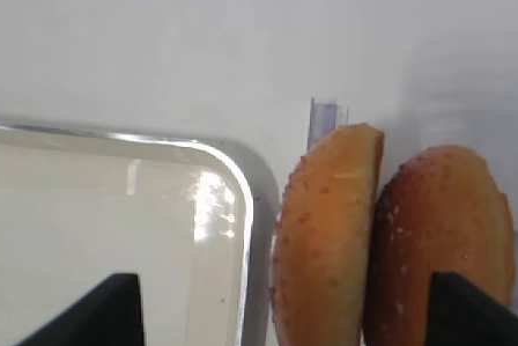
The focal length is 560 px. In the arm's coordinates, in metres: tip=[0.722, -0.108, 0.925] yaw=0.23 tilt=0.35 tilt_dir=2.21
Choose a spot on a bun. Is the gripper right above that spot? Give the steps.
Bun: at (322, 237)
Going straight down, the gripper lands at: (297, 282)
Offset right in the image ≈ 0.006 m
Offset up in the image ≈ 0.012 m
Image right, in the arm's axes = (cos(yaw), sin(yaw)) = (cos(0.23), sin(0.23)) = (0.974, 0.228)
Image up, in the arm's axes = (-sin(yaw), cos(yaw)) = (-0.228, 0.974)
Move = offset right · image right + offset up · image up = 0.006 · (0.974, 0.228) + 0.012 · (-0.228, 0.974) = (0.003, 0.013) m
Target = tip + move = (0.722, -0.108) + (0.003, 0.013) = (0.725, -0.095) m
Length of the move = √(0.003² + 0.013²) = 0.013 m
Lined up (within 0.02 m)? 0.013 < 0.02, so yes
